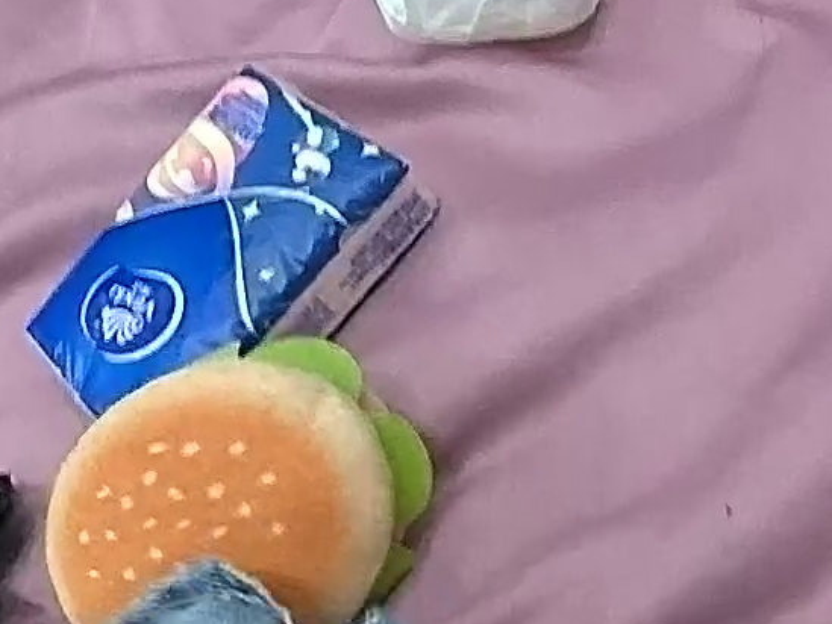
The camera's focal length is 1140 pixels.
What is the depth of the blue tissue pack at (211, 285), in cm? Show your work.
Physical size ≈ 6.9 cm
Edge pixels: (100, 411), (350, 129)
Size in pixels = √((350 − 100)² + (411 − 129)²) = 377 px
Depth = focal length × physical size ÷ size in pixels = 1140 × 6.9 ÷ 377 = 20.9 cm
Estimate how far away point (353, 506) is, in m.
0.17
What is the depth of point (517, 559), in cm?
16.6
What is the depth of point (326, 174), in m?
0.20
